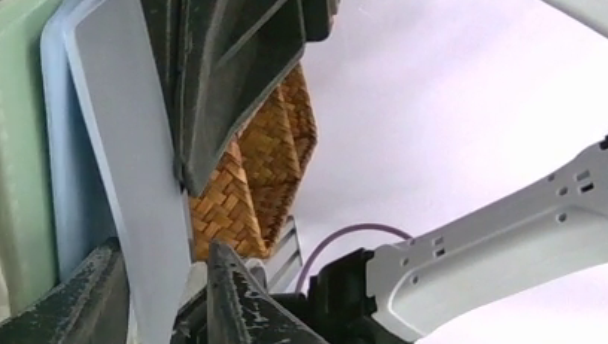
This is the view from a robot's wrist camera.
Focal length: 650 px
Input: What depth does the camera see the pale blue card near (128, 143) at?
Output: I'd say 14.4 centimeters.
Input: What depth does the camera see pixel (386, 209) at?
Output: 84.2 centimeters or so.
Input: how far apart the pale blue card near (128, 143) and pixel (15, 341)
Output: I get 7.0 centimeters.
